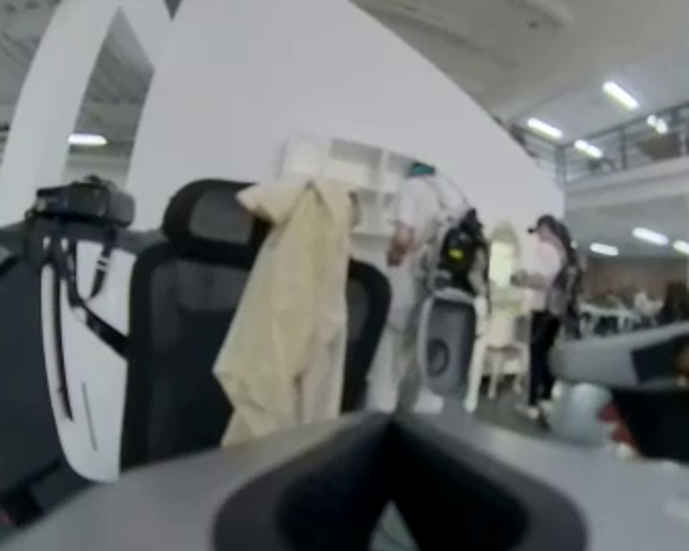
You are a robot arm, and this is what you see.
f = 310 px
**Work out how far the clothing at <293, 317> is from the camera's viewpoint.
a: 0.89 m
b: 0.44 m**
b

**How far back from the lens is the chair at <169, 340>?
a: 0.09 m
b: 0.17 m
c: 0.32 m
d: 0.58 m**
d

**In this picture, how far from the camera is point <342, 70>?
a: 7.79 m
b: 14.43 m
c: 2.27 m
d: 4.20 m**
c

**How far does the camera sit from point <241, 99>?
a: 2.11 m
b: 1.19 m**
a

